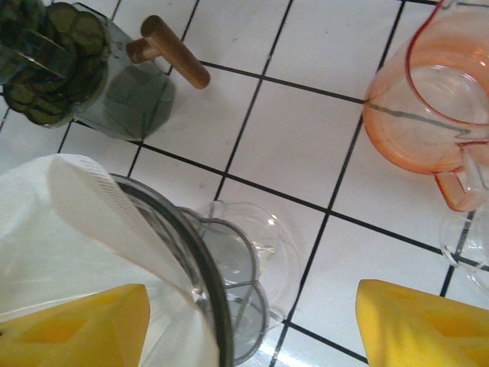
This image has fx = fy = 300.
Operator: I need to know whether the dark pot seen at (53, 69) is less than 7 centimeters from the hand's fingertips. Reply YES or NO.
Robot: NO.
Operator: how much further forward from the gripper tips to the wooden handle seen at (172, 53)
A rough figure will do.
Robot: Approximately 19 centimeters.
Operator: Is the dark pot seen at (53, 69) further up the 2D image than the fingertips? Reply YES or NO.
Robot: YES.
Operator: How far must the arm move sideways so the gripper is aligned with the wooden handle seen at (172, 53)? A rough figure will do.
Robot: Should be 6 centimeters to the left.
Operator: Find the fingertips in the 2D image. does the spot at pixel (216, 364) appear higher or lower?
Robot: In the 2D image, the spot at pixel (216, 364) appears lower than the fingertips.
